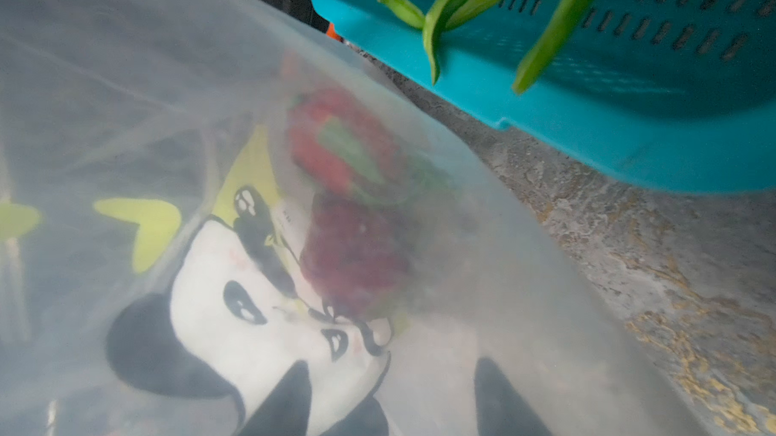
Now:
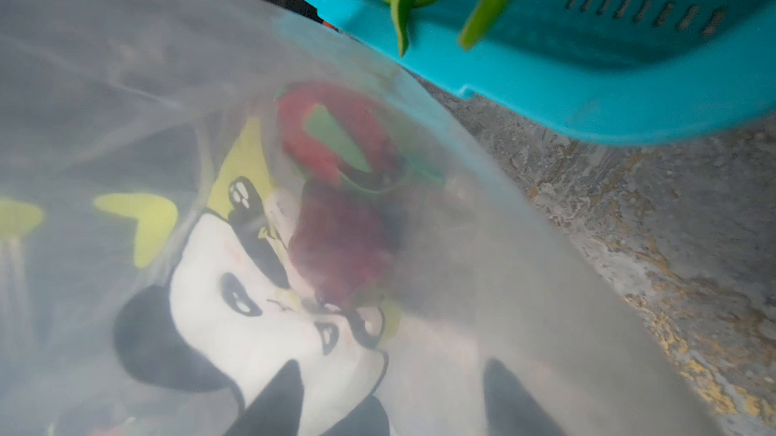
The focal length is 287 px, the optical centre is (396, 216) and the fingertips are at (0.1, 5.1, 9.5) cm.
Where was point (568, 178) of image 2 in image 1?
[585, 195]
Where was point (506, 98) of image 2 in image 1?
[548, 135]
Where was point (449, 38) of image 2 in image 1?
[481, 68]
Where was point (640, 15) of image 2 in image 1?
[658, 37]
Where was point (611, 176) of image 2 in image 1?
[630, 195]
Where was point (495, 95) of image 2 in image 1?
[536, 131]
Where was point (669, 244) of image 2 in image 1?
[689, 264]
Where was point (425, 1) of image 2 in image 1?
[453, 26]
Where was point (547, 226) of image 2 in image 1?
[558, 251]
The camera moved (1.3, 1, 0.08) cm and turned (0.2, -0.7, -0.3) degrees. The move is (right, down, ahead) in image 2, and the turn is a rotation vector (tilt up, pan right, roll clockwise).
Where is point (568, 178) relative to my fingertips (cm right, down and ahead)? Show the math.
Same point in image 1: (585, 195)
Lens distortion: small
With the camera's turn undone = (585, 195) rotated by (-0.2, 0.7, 0.3) degrees = (590, 197)
Parallax in x = 590 − 568 = 22 px
Pixels from centre = 590 − 396 = 194 px
Depth = (focal length × move right − pixels from centre × move ahead) / parallax = (287 × 1.3 − 194 × 0.08) / 22 = (373.1 − 15.52) / 22 = 357.58 / 22 = 16.3 cm
Right of the camera ≈ 9.9 cm
Down from the camera ≈ -2.0 cm
From the fingertips = (right, down, depth) − fingertips = (9.9, -2.0, 16.3) − (0.1, 5.1, 9.5) = (9.8, -7.1, 6.8) cm
Between the fingers? no
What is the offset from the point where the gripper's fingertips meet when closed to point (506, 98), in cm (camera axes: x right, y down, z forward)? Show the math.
Same point in image 1: (548, 135)
Lens distortion: small
With the camera's turn undone = (548, 135) rotated by (-0.2, 0.7, 0.3) degrees = (553, 136)
Parallax in x = 553 − 506 = 47 px
Pixels from centre = 553 − 396 = 157 px
Depth = (focal length × move right − pixels from centre × move ahead) / parallax = (287 × 1.3 − 157 × 0.08) / 47 = (373.1 − 12.56) / 47 = 360.54 / 47 = 7.7 cm
Right of the camera ≈ 2.9 cm
Down from the camera ≈ -2.9 cm
From the fingertips = (right, down, depth) − fingertips = (2.9, -2.9, 7.7) − (0.1, 5.1, 9.5) = (2.8, -8.0, -1.8) cm
Between the fingers? no
